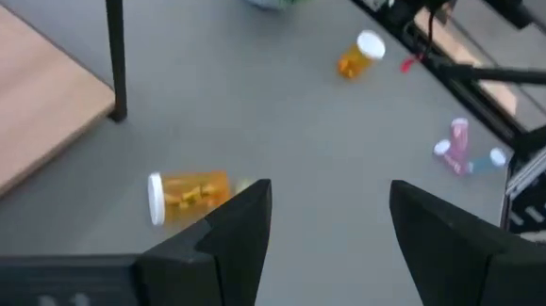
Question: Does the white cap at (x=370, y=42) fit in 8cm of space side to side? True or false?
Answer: True

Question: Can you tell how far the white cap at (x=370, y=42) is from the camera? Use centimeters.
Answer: Around 43.8cm

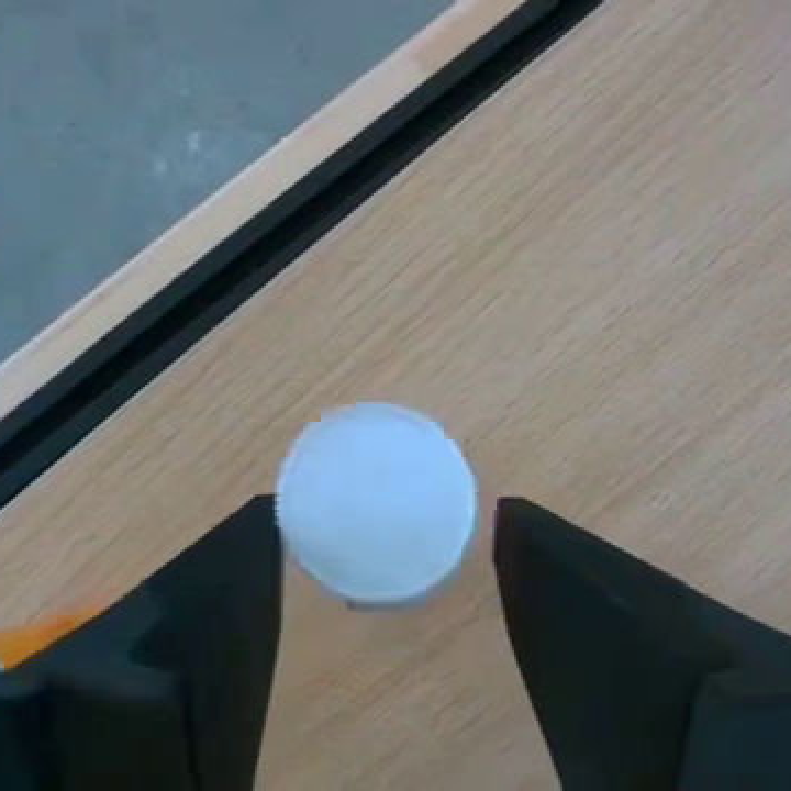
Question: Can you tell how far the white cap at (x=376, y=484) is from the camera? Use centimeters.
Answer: Around 9.2cm

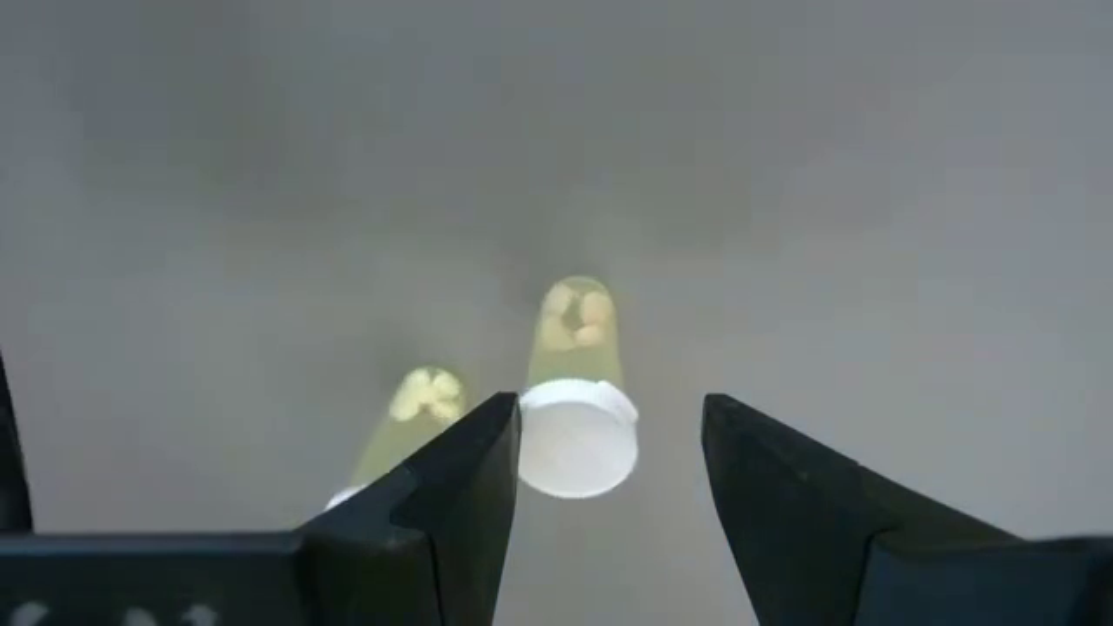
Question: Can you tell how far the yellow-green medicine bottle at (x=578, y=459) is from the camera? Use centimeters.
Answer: Around 10.6cm

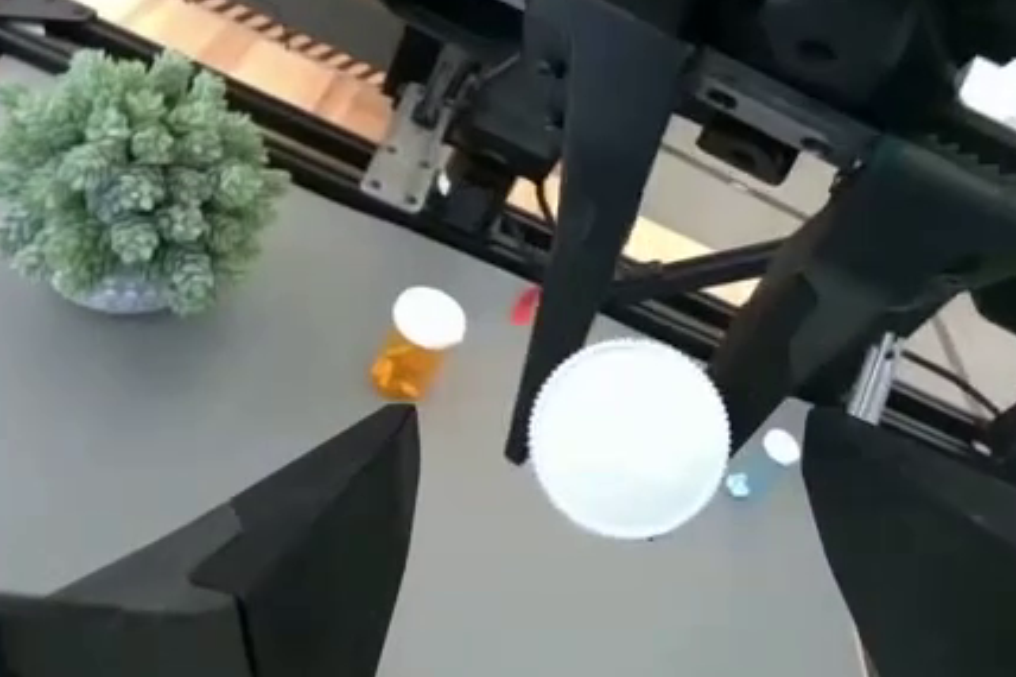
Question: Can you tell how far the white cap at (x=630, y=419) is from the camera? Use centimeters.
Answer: Around 9.9cm

